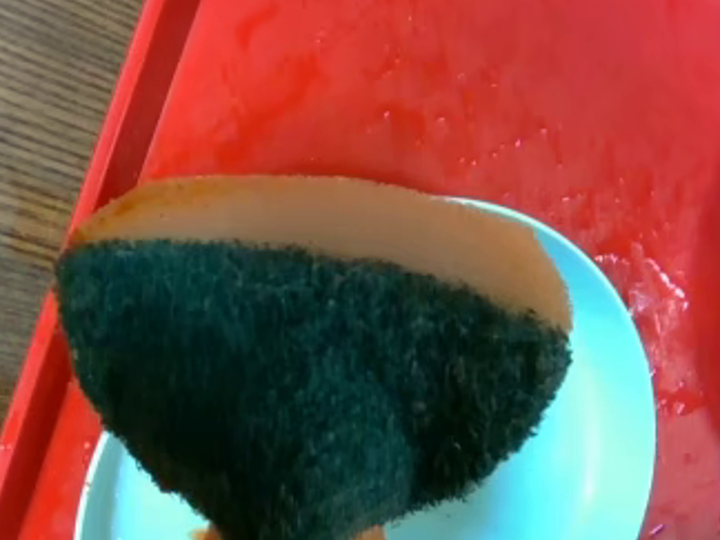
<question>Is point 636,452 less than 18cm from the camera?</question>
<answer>No</answer>
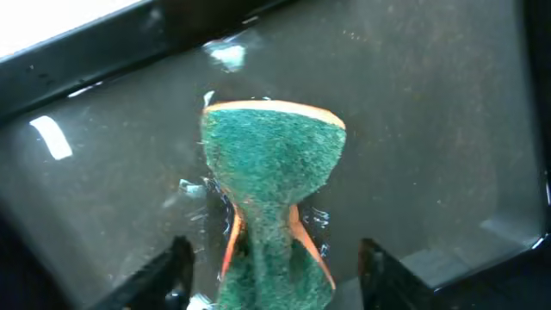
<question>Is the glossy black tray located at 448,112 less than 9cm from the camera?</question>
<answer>No</answer>
